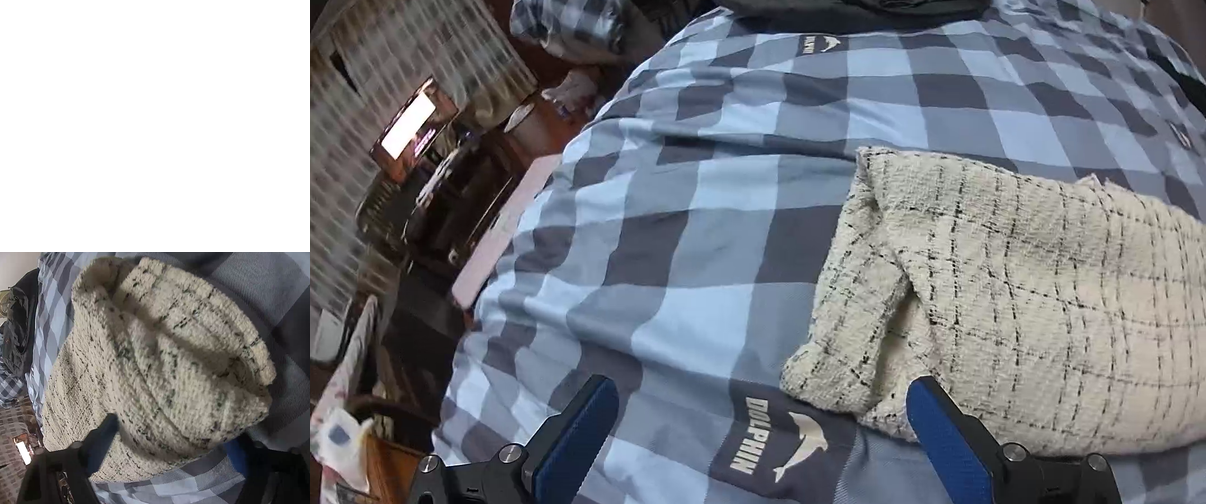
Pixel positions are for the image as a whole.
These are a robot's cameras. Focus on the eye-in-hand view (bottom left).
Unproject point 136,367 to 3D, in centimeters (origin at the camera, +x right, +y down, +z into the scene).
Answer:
(-1.3, -0.8, 10.2)

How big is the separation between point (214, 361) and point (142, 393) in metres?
0.055

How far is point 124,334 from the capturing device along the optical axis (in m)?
0.105

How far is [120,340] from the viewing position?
0.105m

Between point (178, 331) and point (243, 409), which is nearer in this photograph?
point (243, 409)

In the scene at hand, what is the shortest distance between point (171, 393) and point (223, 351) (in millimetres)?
46

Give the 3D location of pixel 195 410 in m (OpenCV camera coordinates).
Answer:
(0.025, 0.020, 0.086)

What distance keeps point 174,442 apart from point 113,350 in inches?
3.24

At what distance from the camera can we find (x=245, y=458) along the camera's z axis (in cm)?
6.3

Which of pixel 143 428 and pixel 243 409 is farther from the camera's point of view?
pixel 143 428

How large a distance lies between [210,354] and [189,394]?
0.031 m

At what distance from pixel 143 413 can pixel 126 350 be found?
4.8 cm

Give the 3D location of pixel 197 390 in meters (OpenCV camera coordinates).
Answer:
(0.025, 0.007, 0.084)

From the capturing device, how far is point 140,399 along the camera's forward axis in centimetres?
10.3

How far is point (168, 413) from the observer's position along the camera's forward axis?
0.097m

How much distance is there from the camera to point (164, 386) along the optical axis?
0.314ft

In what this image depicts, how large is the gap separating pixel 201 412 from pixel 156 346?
0.053 m

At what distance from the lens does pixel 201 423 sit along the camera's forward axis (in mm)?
85

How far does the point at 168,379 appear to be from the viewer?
0.094m

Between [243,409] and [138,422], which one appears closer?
[243,409]

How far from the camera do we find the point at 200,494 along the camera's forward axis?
159 millimetres
